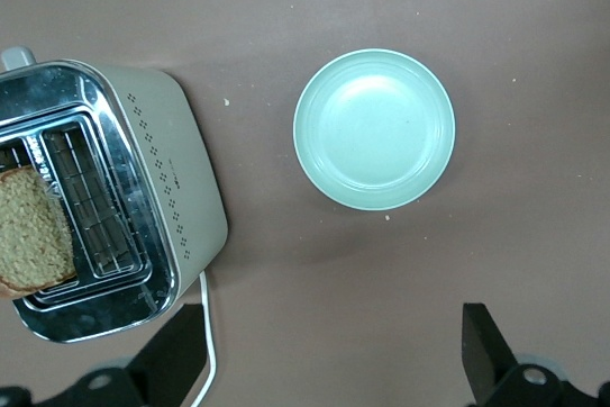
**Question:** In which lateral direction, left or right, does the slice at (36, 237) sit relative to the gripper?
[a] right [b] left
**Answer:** [b] left

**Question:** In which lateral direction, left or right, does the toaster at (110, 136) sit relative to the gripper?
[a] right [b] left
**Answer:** [b] left

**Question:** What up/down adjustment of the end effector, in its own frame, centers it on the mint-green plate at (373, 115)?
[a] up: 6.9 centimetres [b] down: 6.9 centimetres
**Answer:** [a] up: 6.9 centimetres

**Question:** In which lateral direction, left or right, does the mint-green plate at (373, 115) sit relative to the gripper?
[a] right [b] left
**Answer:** [a] right

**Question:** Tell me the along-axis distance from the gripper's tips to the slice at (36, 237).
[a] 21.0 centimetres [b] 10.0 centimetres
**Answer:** [a] 21.0 centimetres

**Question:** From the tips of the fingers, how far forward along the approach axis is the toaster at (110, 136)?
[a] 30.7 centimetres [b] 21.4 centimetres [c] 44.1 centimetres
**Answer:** [b] 21.4 centimetres

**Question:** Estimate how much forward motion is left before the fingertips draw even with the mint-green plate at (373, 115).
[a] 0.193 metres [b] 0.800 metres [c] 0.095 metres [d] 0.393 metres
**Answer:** [d] 0.393 metres

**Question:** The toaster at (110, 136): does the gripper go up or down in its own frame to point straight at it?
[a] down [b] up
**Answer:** [b] up

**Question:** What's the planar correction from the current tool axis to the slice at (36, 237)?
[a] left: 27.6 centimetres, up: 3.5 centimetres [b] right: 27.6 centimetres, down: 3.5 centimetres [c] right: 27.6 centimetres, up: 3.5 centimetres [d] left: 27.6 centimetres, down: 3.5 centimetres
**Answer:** [d] left: 27.6 centimetres, down: 3.5 centimetres

